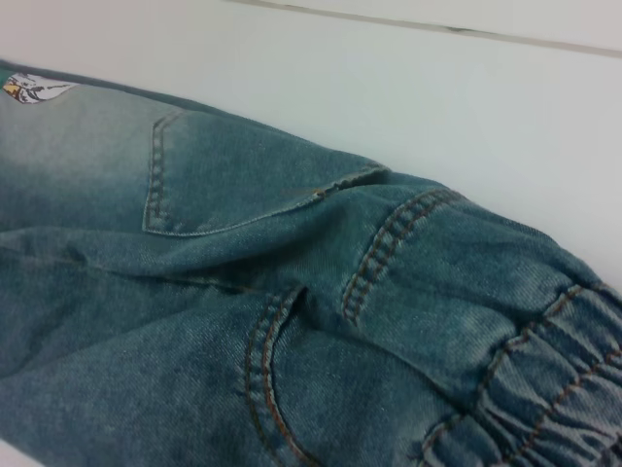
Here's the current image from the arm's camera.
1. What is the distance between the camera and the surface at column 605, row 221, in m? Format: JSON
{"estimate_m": 0.257}
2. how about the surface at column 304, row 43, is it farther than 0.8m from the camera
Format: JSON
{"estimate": false}
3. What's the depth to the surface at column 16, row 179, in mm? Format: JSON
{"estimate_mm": 355}
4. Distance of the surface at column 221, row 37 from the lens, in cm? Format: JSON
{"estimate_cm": 39.1}
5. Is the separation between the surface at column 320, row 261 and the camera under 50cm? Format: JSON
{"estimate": true}
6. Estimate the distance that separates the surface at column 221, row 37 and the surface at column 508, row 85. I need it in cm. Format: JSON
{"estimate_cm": 19.0}
